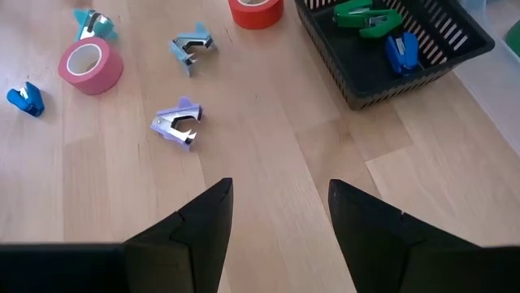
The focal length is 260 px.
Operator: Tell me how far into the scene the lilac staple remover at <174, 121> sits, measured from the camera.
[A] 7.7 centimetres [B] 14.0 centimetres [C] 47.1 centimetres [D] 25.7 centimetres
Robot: D
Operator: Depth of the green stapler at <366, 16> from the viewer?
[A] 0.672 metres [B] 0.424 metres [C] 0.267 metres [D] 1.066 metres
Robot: C
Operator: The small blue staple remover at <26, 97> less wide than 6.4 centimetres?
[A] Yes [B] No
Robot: A
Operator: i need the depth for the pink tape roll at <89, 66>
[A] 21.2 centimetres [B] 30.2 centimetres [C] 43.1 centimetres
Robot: B
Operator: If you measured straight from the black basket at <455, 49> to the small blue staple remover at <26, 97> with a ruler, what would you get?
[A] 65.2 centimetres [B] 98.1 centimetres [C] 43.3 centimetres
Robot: C
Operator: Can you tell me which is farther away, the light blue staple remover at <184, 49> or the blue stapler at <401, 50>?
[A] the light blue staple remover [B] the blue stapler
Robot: A
